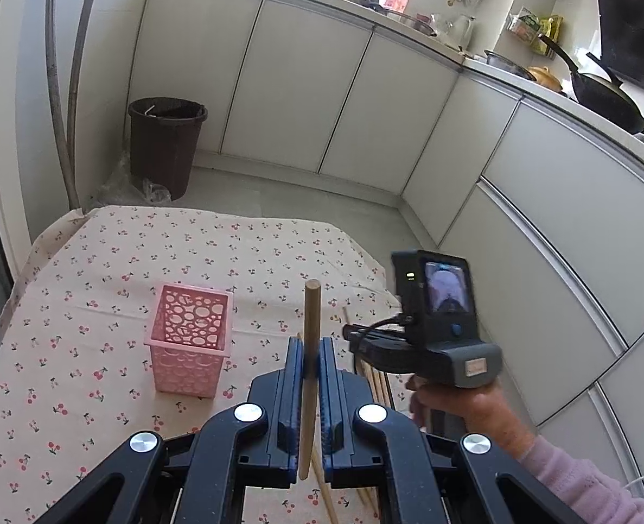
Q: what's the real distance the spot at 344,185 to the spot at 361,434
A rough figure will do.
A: Around 140 cm
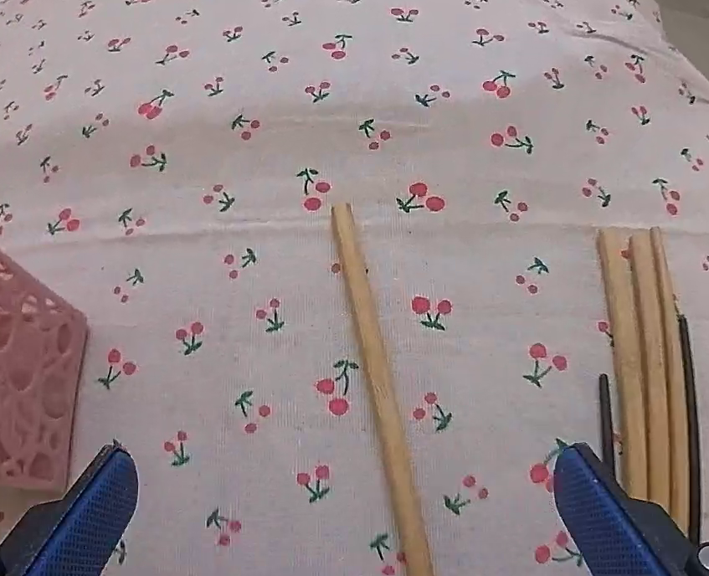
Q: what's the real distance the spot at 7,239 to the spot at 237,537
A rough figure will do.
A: Around 17 cm
